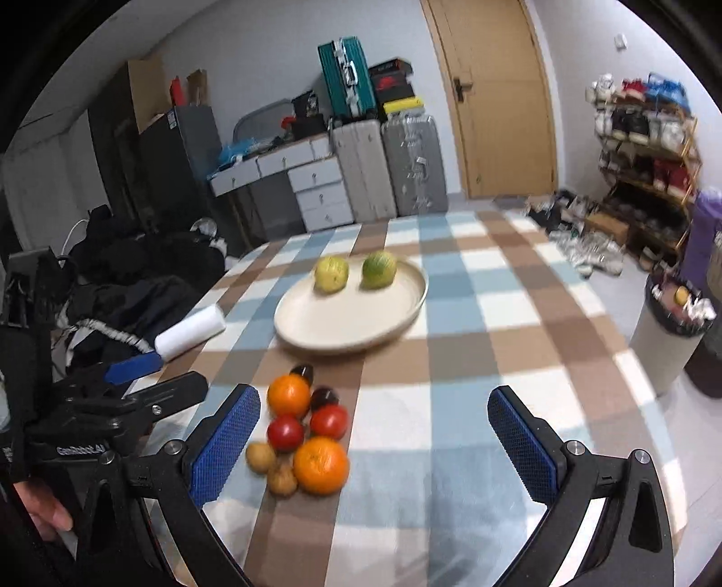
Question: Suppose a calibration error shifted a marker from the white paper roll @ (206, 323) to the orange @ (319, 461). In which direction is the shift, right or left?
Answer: right

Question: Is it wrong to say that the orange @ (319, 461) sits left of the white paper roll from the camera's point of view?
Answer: yes

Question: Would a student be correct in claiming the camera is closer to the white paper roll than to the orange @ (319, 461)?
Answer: no

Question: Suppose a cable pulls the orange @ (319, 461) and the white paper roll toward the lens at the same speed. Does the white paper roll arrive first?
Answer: no

